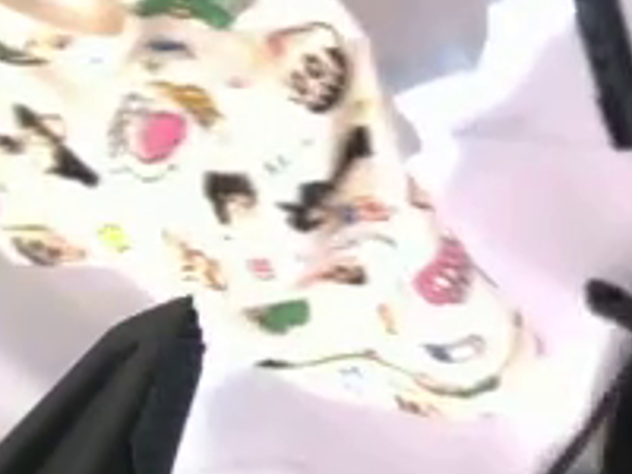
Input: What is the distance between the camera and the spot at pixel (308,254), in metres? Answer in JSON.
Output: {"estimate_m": 0.613}
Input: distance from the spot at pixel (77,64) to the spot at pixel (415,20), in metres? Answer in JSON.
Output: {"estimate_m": 1.130}
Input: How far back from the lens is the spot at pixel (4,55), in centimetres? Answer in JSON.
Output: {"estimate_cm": 56.9}
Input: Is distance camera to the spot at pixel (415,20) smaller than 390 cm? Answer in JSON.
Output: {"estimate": true}
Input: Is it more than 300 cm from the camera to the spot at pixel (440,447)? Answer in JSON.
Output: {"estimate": false}
